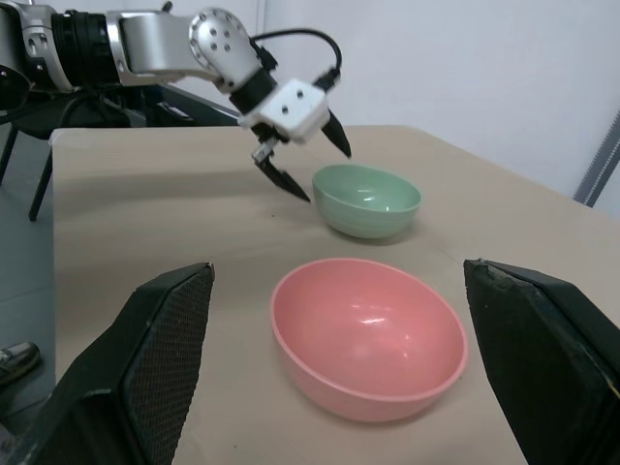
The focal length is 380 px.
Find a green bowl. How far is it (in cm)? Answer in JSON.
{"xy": [369, 215], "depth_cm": 39.8}
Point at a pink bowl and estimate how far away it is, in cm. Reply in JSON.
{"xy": [373, 344], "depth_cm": 28.7}
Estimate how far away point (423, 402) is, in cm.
21.6
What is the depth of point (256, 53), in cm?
34.3
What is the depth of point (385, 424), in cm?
23.3
